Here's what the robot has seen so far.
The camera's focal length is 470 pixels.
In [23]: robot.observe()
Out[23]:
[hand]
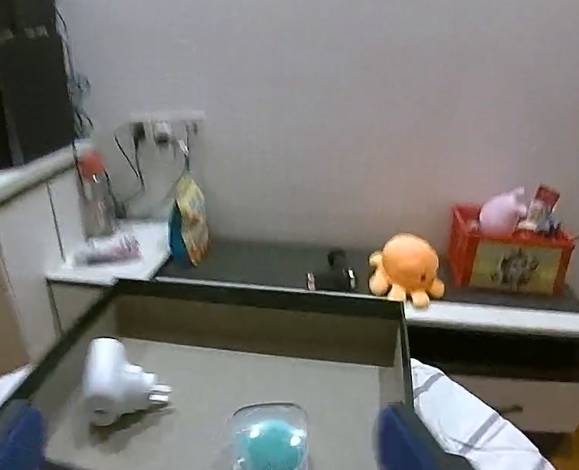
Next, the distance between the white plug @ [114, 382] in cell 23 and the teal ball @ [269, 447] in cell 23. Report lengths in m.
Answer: approx. 0.126 meters
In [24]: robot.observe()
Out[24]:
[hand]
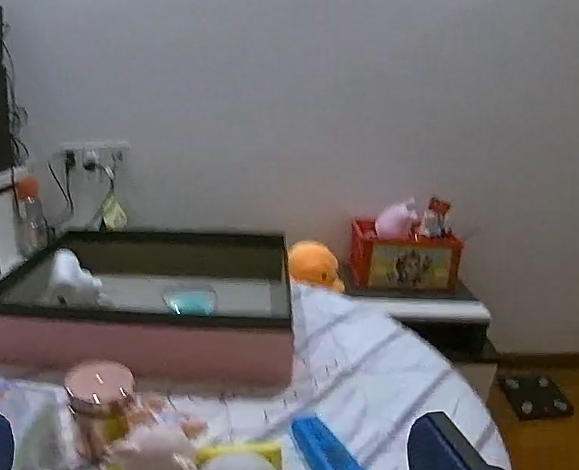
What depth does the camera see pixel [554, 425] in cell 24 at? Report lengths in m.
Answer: approx. 1.369 meters
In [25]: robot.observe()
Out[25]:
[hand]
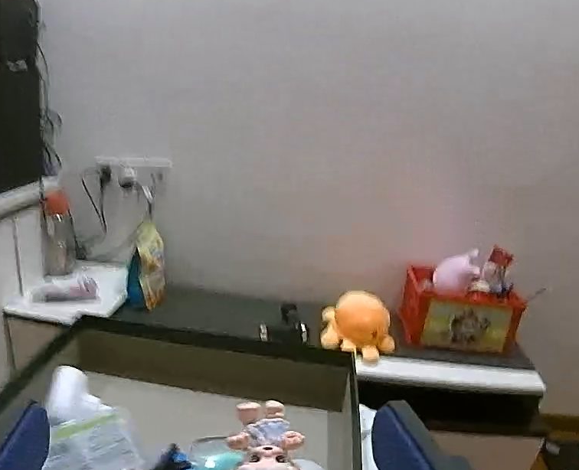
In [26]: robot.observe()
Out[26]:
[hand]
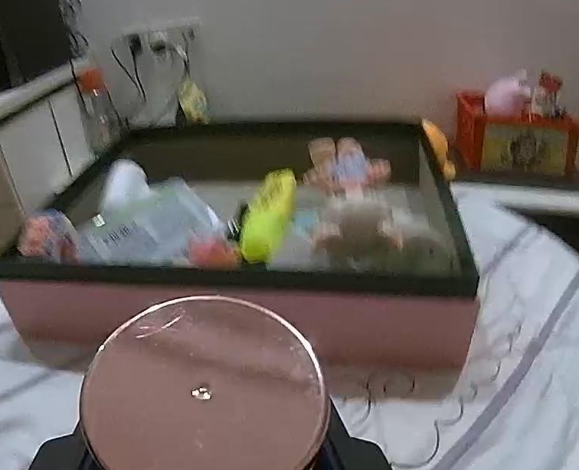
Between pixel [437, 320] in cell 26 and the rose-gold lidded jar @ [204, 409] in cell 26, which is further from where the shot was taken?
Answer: pixel [437, 320] in cell 26
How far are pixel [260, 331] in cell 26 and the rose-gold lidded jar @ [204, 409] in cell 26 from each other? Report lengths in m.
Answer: approx. 0.019 meters
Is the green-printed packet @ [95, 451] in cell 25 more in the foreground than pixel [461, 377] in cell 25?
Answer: yes
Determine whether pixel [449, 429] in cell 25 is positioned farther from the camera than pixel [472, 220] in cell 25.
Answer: no
